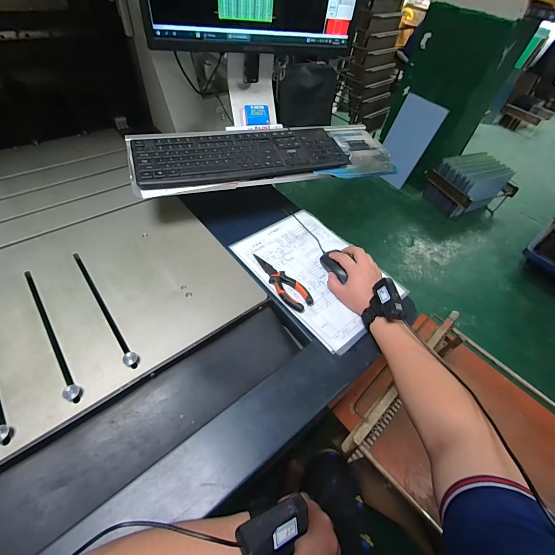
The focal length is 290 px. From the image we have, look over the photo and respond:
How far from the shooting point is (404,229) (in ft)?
6.986

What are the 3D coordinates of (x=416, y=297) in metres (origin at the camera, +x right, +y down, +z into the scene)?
(0.834, 0.123, 1.718)

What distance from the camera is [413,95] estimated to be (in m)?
2.125

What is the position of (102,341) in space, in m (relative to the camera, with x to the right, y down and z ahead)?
(-0.270, 0.098, 0.440)

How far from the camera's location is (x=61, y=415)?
372 millimetres

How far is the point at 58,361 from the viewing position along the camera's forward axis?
41.2cm

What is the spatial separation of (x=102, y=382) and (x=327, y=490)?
1.698 feet

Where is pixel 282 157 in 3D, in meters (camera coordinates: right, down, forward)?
(0.011, -0.262, 0.621)

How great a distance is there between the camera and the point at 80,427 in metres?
0.386

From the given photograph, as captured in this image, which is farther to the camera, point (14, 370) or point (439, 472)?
point (14, 370)

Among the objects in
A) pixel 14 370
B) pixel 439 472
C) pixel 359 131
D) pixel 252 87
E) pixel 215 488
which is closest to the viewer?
pixel 439 472

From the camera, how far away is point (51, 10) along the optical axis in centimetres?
84.3

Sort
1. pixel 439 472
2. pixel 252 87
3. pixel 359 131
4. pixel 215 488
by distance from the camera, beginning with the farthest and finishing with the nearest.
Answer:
pixel 359 131, pixel 252 87, pixel 215 488, pixel 439 472

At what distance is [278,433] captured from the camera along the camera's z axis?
1.287ft

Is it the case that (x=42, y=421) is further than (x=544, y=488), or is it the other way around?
(x=544, y=488)

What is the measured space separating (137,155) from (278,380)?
495 mm

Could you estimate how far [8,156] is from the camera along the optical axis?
2.306ft

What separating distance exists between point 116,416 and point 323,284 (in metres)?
0.402

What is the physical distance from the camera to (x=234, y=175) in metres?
0.577

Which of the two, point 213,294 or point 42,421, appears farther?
point 213,294

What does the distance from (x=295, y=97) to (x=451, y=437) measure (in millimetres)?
2506

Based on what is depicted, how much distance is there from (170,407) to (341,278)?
36.4 centimetres

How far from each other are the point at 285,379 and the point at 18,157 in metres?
0.842
